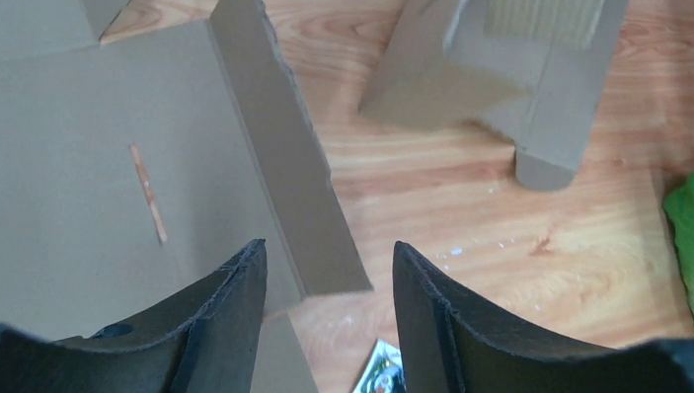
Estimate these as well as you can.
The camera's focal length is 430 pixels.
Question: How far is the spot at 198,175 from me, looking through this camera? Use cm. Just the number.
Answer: 24.7

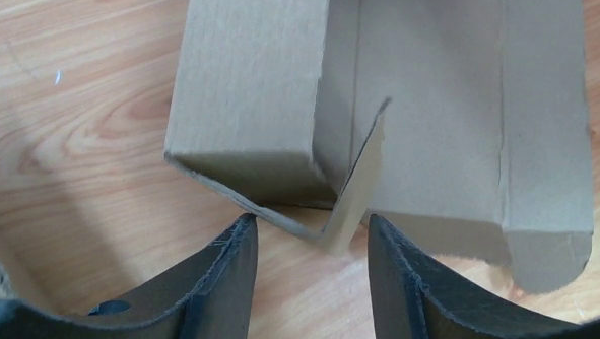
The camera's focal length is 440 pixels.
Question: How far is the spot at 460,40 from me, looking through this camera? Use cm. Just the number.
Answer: 26.1

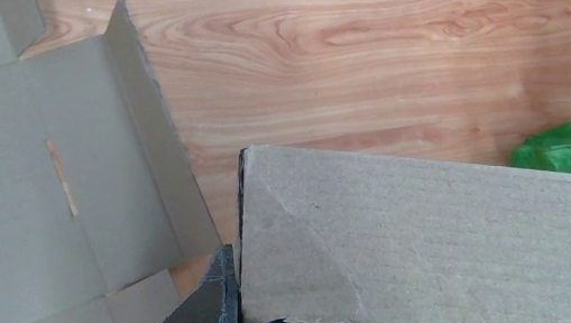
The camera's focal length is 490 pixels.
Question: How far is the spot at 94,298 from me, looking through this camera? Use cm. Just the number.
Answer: 33.2

